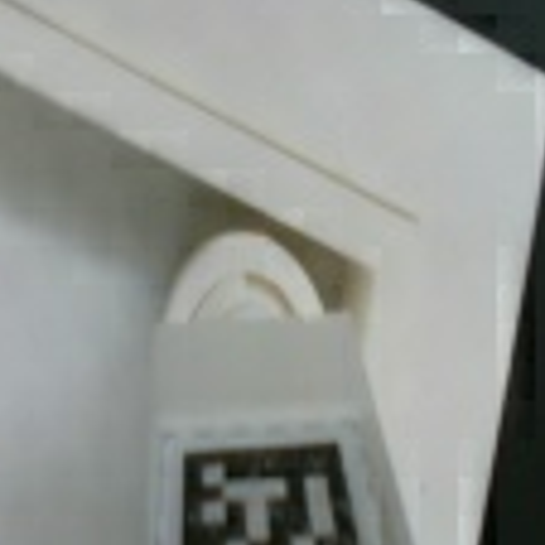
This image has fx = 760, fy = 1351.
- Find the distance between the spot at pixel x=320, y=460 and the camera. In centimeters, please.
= 8.8
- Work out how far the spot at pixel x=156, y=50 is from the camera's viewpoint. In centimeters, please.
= 12.8
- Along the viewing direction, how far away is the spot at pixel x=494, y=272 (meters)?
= 0.135
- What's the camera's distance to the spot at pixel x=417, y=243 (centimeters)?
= 13.4
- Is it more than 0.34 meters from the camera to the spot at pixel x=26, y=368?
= No.
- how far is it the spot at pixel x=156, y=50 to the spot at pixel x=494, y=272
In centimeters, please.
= 6.2
